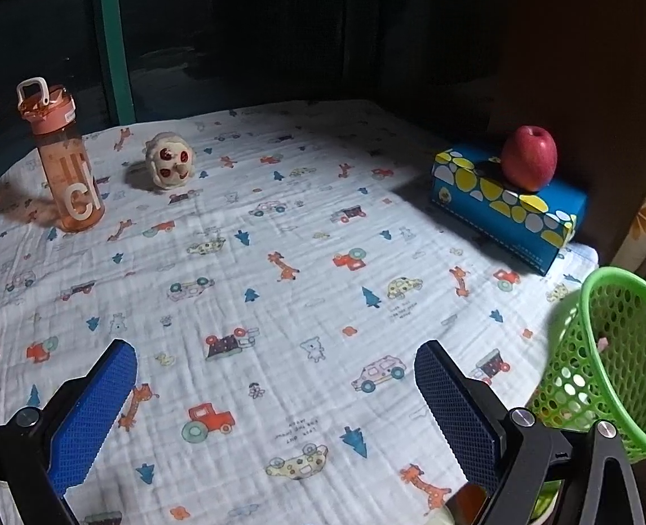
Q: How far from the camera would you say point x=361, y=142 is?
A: 67.7 cm
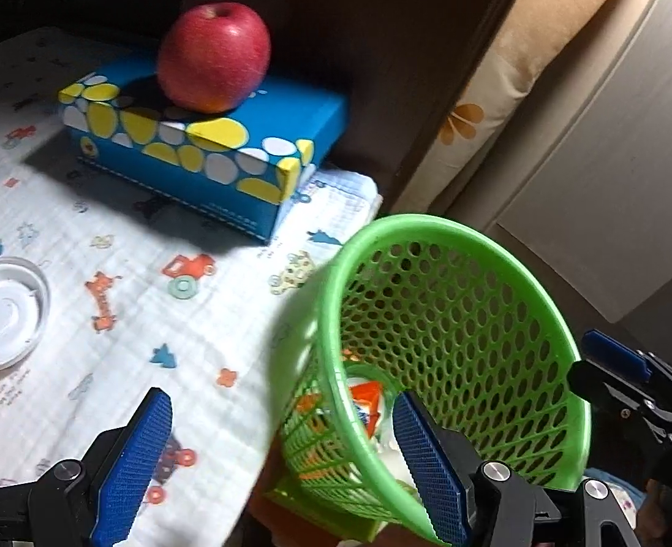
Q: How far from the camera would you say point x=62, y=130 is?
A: 31.3 cm
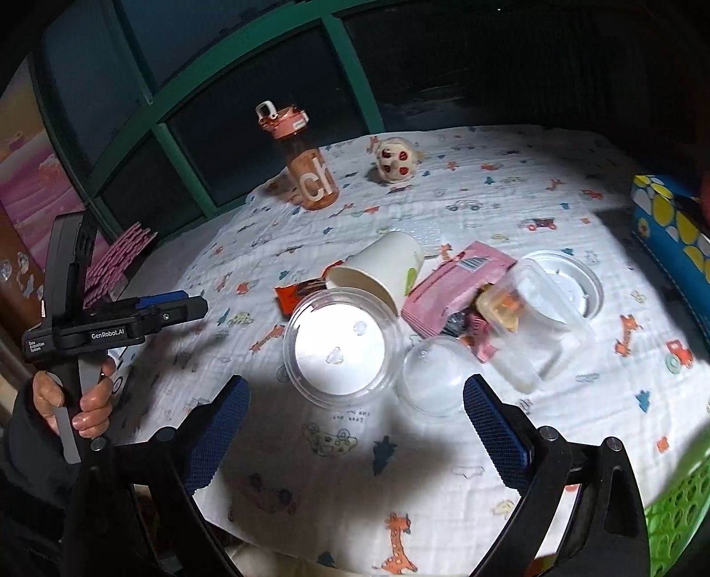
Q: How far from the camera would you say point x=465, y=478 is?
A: 14.1 cm
